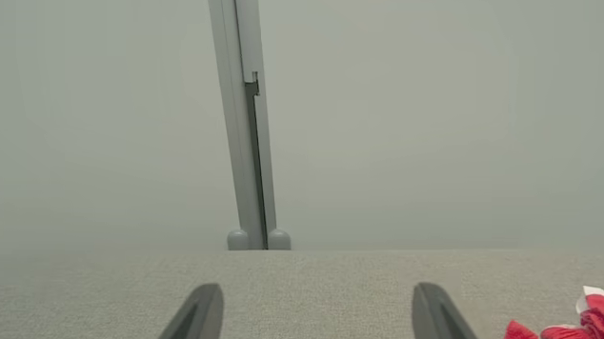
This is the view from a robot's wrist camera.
Figure out whether the surface at (x=383, y=58) or the surface at (x=75, y=311) is nearer the camera.

The surface at (x=75, y=311)

Estimate the true distance between the surface at (x=153, y=299) and the surface at (x=383, y=58). (Unit: m) Round it.

0.49 m

how far away is the surface at (x=27, y=239) from the camera in this shot
(Unit: m) Round it.

0.87 m

how far is it the surface at (x=464, y=22) to the surface at (x=288, y=249)
(Unit: m) Round it.

0.44 m

